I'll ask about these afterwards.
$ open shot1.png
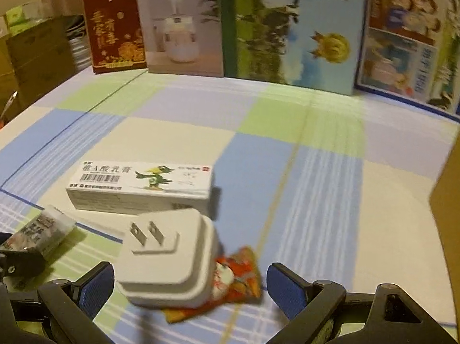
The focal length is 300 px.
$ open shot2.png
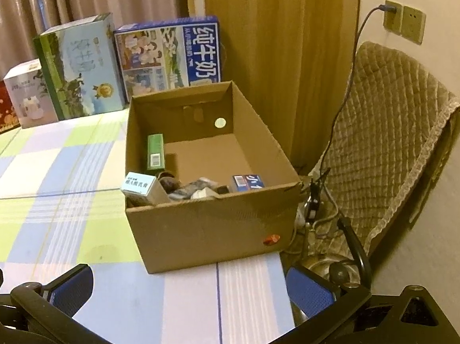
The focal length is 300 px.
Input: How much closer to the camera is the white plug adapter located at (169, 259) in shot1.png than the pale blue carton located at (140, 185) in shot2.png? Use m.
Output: 0.154 m
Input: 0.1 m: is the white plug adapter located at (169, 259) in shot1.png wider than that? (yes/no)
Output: no
